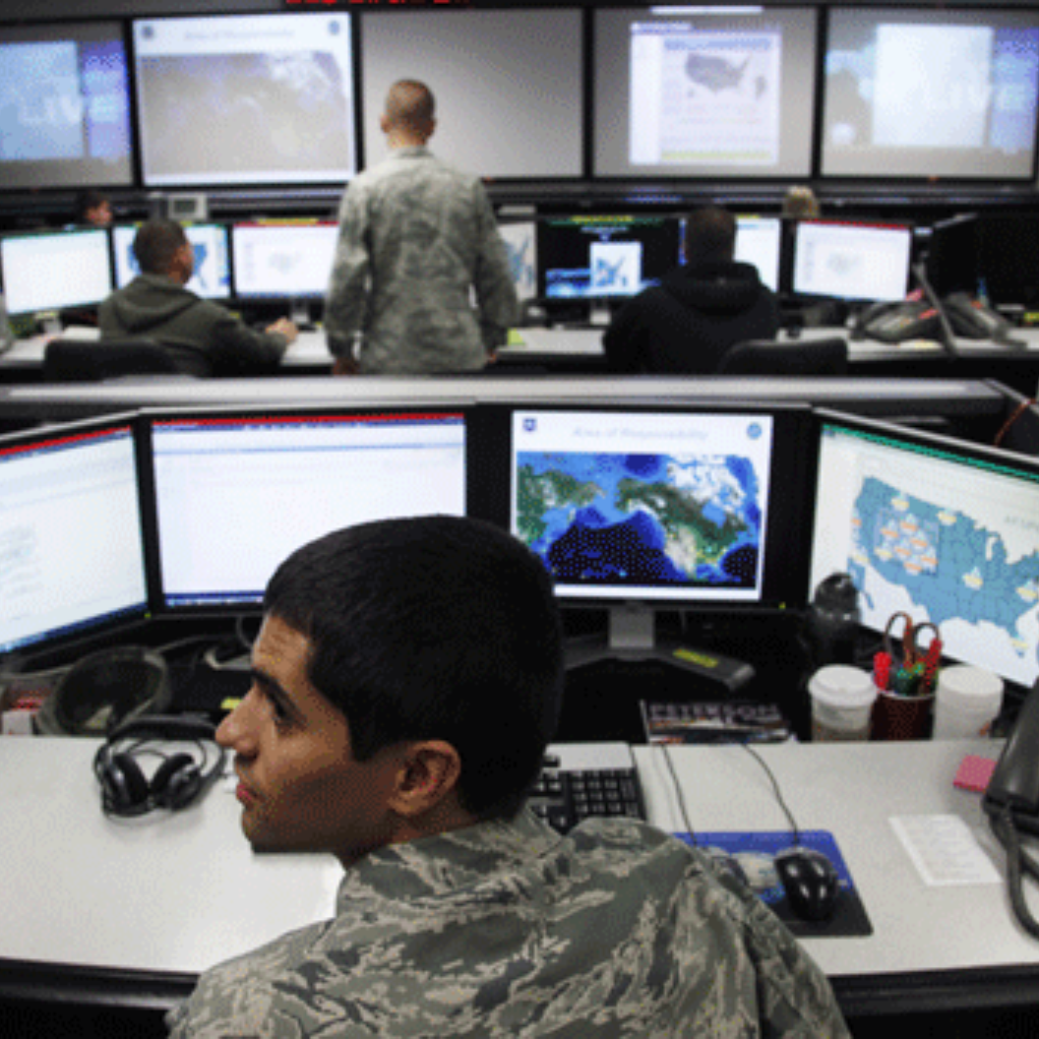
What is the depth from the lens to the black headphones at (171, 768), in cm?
135.3
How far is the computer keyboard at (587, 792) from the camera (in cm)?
135.8
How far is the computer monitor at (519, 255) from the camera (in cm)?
479.7
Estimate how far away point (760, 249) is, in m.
4.75
